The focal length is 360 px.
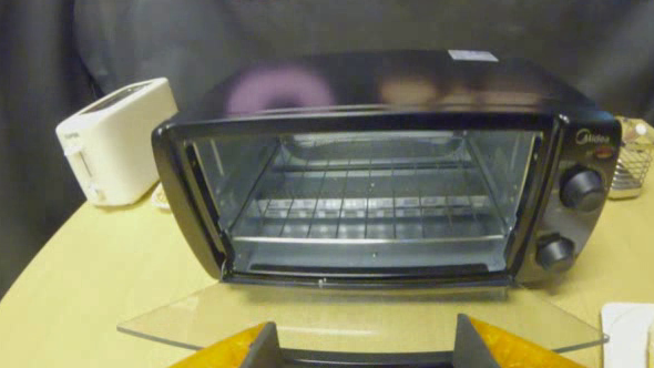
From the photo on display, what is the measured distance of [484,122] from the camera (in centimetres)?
20.7

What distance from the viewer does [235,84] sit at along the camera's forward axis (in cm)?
32.0

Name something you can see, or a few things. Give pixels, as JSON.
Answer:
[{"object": "silvery wire rack", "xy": [365, 201]}]

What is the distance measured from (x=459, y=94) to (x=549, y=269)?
0.594ft

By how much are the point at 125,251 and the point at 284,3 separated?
56.1 cm

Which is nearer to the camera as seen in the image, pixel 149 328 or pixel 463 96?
pixel 463 96

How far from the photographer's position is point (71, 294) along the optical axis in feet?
1.123

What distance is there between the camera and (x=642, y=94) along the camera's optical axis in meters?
0.565

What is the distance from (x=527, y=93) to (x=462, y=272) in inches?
6.93

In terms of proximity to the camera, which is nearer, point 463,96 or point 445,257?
point 463,96

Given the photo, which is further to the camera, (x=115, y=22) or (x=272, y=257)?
(x=115, y=22)

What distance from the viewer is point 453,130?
213 mm

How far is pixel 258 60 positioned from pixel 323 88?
1.631 feet

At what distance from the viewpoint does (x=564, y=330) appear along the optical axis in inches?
9.68

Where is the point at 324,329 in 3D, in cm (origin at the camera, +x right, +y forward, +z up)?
(-0.5, 28.7, -14.2)

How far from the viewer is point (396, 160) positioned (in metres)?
0.446

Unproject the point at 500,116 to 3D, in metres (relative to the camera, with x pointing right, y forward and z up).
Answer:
(0.107, 0.204, 0.049)

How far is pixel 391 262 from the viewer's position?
307mm
